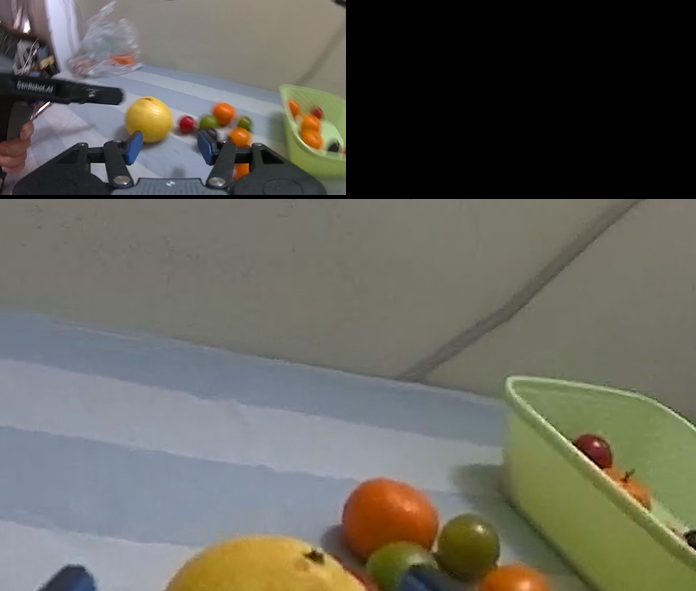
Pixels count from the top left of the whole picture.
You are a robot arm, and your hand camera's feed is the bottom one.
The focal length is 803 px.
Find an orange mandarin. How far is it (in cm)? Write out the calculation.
Pixel: (388, 516)
Endpoints: (339, 524), (435, 507)
Size in the image = √((435 - 339)² + (524 - 507)²) = 97 px
Actual size ≈ 3.8 cm
Distance = focal length × actual size / size in the image = 803 × 3.8 / 97 = 31.5 cm
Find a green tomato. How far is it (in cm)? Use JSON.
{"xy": [469, 546], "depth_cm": 30.9}
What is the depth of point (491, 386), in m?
0.552
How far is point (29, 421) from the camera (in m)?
0.316
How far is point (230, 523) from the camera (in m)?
0.302
